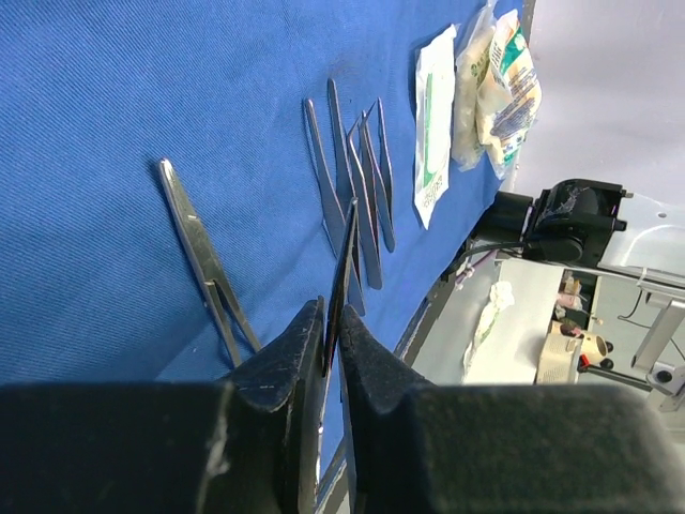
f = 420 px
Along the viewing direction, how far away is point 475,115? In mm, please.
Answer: 327 mm
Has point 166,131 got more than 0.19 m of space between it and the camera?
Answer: no
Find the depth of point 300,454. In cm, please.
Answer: 7.9 cm
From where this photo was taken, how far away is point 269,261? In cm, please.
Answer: 17.1 cm
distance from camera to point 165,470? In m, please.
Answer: 0.030 m
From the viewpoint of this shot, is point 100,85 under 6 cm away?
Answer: no
